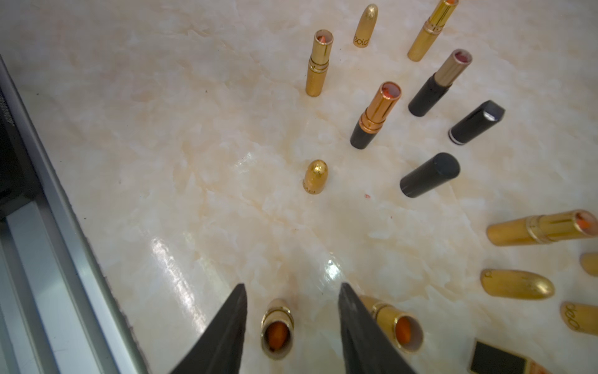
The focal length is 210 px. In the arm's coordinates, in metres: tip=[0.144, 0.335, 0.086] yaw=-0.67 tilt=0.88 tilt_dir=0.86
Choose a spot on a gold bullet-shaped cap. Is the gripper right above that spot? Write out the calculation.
Gold bullet-shaped cap: pixel (503, 283)
Going straight down, the gripper lands at: (289, 290)
Error right in the image ~ 0.159 m
Error up in the image ~ 0.006 m
Image right, in the arm's axes = (cos(yaw), sin(yaw)) = (cos(-0.67), sin(-0.67)) = (0.784, -0.621)
Image up, in the arm's axes = (-sin(yaw), cos(yaw)) = (0.621, 0.784)
Move = error right * image right + error up * image up = 0.159 * (0.784, -0.621) + 0.006 * (0.621, 0.784) = (0.128, -0.094) m
Target = tip + move = (0.144, 0.335) + (0.128, -0.094) = (0.272, 0.241) m
Length of the move = sqrt(0.128**2 + (-0.094)**2) = 0.159 m
Lined up (within 0.02 m)? 0.159 >= 0.02, so no
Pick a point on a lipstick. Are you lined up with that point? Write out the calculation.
Lipstick: pixel (439, 83)
Going straight down, the gripper lands at: (289, 290)
Error right in the image ~ 0.134 m
Error up in the image ~ 0.160 m
Image right, in the arm's axes = (cos(yaw), sin(yaw)) = (cos(-0.67), sin(-0.67)) = (0.784, -0.621)
Image up, in the arm's axes = (-sin(yaw), cos(yaw)) = (0.621, 0.784)
Move = error right * image right + error up * image up = 0.134 * (0.784, -0.621) + 0.160 * (0.621, 0.784) = (0.204, 0.042) m
Target = tip + move = (0.144, 0.335) + (0.204, 0.042) = (0.348, 0.377) m
Length of the move = sqrt(0.204**2 + 0.042**2) = 0.208 m
Lined up (within 0.02 m)? 0.208 >= 0.02, so no
